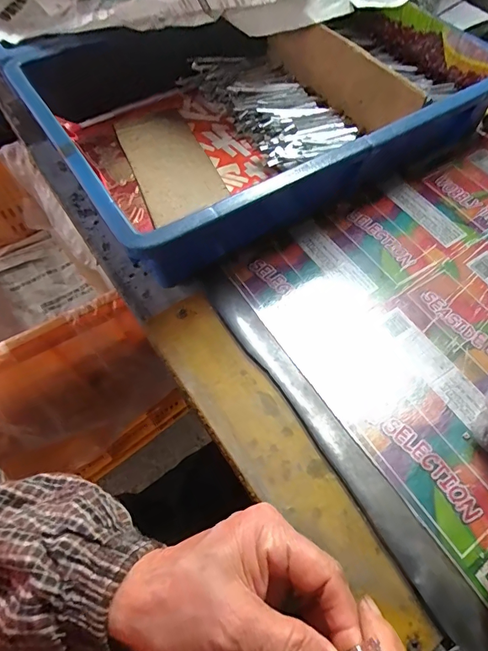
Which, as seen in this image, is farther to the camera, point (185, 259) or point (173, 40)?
point (173, 40)

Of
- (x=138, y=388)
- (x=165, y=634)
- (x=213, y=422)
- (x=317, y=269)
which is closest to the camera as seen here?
(x=165, y=634)

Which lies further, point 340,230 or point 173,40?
point 173,40

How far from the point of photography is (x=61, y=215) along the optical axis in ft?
2.073

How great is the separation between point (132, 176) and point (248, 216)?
0.545 ft

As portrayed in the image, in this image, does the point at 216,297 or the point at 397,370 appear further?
the point at 216,297

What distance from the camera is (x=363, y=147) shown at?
1.111 feet

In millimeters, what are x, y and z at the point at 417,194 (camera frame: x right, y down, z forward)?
(176, -133, 407)

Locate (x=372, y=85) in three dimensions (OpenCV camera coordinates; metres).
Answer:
(0.130, -0.240, 0.408)

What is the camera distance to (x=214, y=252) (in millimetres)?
349

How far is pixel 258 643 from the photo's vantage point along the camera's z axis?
7.02 inches

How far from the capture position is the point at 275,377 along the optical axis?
0.314m

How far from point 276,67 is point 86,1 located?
209 millimetres

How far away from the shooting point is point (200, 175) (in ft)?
1.410

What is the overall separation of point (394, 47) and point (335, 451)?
0.490 metres

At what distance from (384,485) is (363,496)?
0.65 inches

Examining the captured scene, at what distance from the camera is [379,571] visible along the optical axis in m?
0.244

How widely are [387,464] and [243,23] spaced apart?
0.453 meters

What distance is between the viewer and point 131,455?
3.042ft

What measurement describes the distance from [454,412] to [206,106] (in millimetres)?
414

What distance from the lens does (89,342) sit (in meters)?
0.552

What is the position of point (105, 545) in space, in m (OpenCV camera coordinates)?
(-0.071, 0.114, 0.218)

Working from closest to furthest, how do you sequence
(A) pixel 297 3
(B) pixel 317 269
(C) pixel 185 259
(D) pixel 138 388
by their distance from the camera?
(C) pixel 185 259 < (B) pixel 317 269 < (A) pixel 297 3 < (D) pixel 138 388
